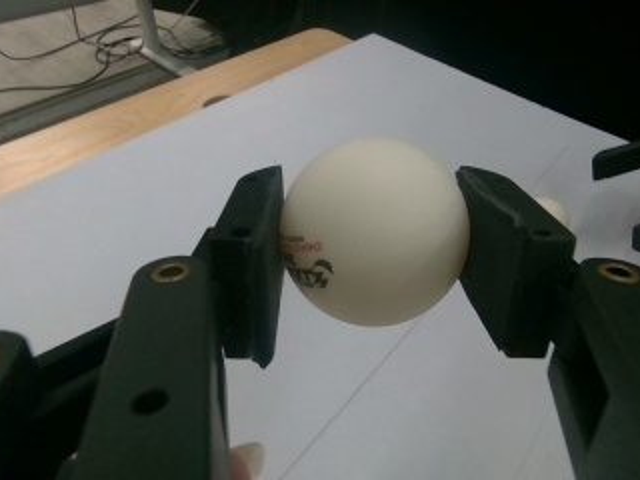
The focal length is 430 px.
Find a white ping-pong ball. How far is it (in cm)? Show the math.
Position in the image: (375, 215)
Edges: (375, 139), (375, 325)
Span in pixels = 325 - 139 = 186 px
True span ≈ 4.5 cm
Depth = focal length × true span / span in pixels = 430 × 4.5 / 186 = 10.4 cm
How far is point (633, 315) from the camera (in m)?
0.066
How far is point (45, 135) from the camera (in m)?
0.421
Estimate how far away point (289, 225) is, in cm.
10.3
